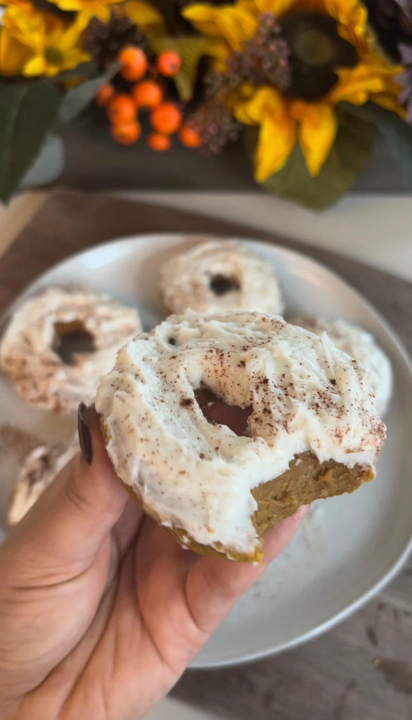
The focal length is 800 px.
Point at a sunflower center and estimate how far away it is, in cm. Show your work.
Pixel: (315, 53)
Edge pixels: (310, 12), (319, 97)
Size in pixels = √((319 - 310)² + (97 - 12)²) = 85 px
Actual size ≈ 4.0 cm
Distance from the camera = focal length · actual size / size in pixels = 800 · 4.0 / 85 = 37.6 cm
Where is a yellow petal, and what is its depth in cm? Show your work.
Pixel: (270, 130)
Edge pixels: (264, 87), (274, 172)
Size in pixels = √((274 - 264)² + (172 - 87)²) = 86 px
Actual size ≈ 4.2 cm
Distance from the camera = focal length · actual size / size in pixels = 800 · 4.2 / 86 = 39.1 cm
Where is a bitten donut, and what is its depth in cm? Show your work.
Pixel: (210, 455)
Edge pixels: (102, 425), (382, 425)
Size in pixels = 382 - 102 = 280 px
Actual size ≈ 8.9 cm
Distance from the camera = focal length · actual size / size in pixels = 800 · 8.9 / 280 = 25.4 cm
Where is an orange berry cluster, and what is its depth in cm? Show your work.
Pixel: (145, 101)
Edge pixels: (123, 47), (165, 150)
Size in pixels = √((165 - 123)² + (150 - 47)²) = 111 px
Actual size ≈ 5.7 cm
Distance from the camera = focal length · actual size / size in pixels = 800 · 5.7 / 111 = 41.1 cm
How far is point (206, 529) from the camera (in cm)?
24.7
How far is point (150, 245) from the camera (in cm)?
41.9
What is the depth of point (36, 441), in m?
0.380
